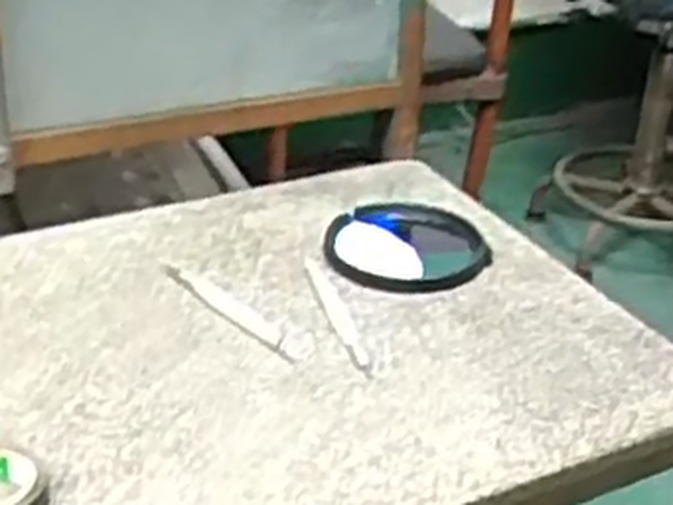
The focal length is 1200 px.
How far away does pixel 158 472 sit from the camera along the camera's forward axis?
0.68 metres

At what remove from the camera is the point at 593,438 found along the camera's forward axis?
0.73 m

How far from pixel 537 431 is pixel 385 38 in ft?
1.40

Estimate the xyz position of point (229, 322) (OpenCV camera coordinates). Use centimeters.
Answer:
(-7.2, 4.7, 82.1)

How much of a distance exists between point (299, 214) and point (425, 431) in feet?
0.97

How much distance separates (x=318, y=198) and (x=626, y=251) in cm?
119.0

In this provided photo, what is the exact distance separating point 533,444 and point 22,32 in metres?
0.49

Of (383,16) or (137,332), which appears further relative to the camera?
(383,16)

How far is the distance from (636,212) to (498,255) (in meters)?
1.18

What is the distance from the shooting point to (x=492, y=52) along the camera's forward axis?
5.601 feet

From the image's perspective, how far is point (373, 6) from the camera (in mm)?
1014

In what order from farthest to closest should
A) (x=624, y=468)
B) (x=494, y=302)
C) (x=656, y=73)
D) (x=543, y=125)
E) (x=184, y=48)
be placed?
1. (x=543, y=125)
2. (x=656, y=73)
3. (x=184, y=48)
4. (x=494, y=302)
5. (x=624, y=468)

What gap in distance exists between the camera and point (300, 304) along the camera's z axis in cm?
84.5

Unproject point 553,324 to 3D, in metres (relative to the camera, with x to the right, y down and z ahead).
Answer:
(0.154, 0.051, 0.847)

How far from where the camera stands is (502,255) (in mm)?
938

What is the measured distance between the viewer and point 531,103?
2.71 metres

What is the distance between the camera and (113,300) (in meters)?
0.84

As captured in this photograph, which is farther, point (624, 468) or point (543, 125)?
point (543, 125)

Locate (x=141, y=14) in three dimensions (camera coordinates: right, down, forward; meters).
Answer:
(-0.148, -0.180, 0.923)

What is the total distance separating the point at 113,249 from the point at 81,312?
3.19 inches

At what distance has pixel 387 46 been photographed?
103.6 centimetres

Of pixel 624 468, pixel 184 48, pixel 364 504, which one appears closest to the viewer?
pixel 364 504

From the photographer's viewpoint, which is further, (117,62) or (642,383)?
(117,62)
